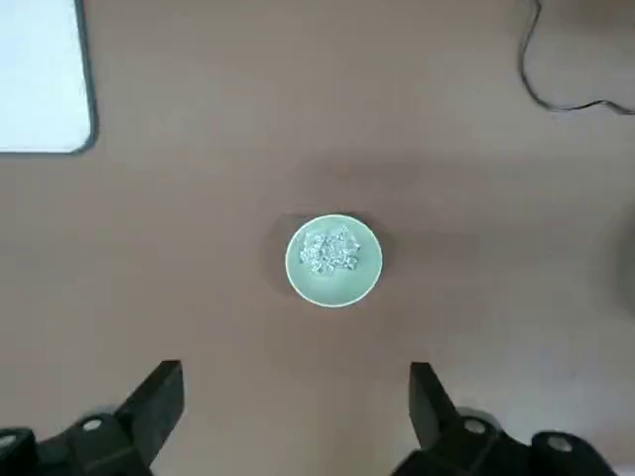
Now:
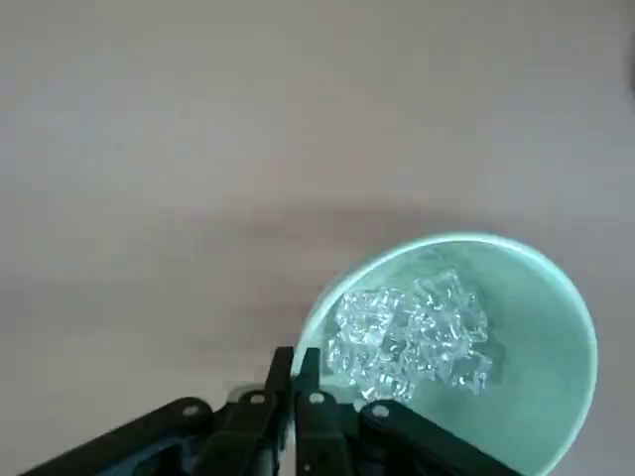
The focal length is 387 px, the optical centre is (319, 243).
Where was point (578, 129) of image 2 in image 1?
[492, 109]
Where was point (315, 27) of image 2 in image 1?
[326, 71]
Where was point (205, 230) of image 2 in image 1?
[276, 194]
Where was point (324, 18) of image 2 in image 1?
[331, 65]
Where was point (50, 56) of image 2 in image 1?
[186, 109]
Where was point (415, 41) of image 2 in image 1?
[385, 70]
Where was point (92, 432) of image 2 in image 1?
[226, 313]
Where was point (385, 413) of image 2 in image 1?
on the gripper
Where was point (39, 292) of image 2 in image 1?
[191, 237]
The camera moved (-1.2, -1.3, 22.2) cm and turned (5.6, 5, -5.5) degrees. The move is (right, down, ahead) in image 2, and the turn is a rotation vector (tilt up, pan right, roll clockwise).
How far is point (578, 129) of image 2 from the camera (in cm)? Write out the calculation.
In image 1: (492, 109)
Lens distortion: small
With the camera's turn undone = (492, 109) rotated by (-5.6, -5, 5.5) degrees = (459, 168)
Shift in x = 459 − 578 = -119 px
Pixels from centre = 459 − 319 = 140 px
Depth = (focal length × move right − pixels from centre × move ahead) ÷ shift = (387 × (-1.2) − 140 × 22.2) ÷ (-119) = (-464.4 − 3108) ÷ (-119) = -3572.4 ÷ (-119) = 30.0 cm
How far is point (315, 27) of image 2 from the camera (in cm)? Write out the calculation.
In image 1: (326, 71)
Lens distortion: small
With the camera's turn undone = (326, 71) rotated by (-5.6, -5, 5.5) degrees = (307, 114)
Shift in y = 114 − 27 = 87 px
Pixels from centre = 114 − 243 = -129 px
Depth = (focal length × move down − pixels from centre × move ahead) ÷ shift = (387 × (-1.3) − (-129) × 22.2) ÷ 87 = (-503.1 − (-2863.8)) ÷ 87 = 2360.7 ÷ 87 = 27.1 cm
